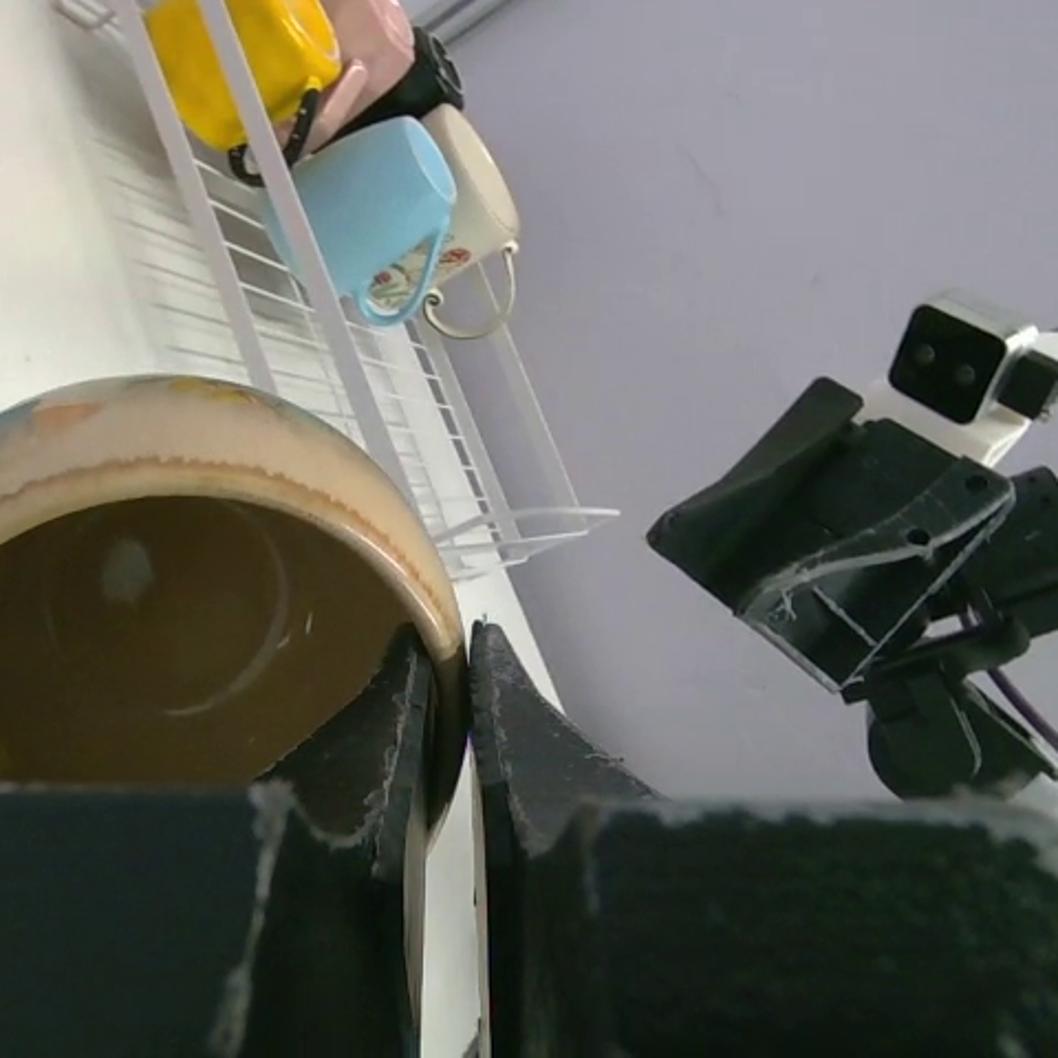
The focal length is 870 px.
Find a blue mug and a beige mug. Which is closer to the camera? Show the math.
Blue mug: at (378, 188), depth ≈ 51.3 cm
Beige mug: at (146, 574), depth ≈ 17.5 cm
Comparison: 17.5 < 51.3
Closer to the camera: beige mug
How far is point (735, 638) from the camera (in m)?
0.746
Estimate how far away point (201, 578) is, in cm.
17.8
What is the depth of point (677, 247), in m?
0.733
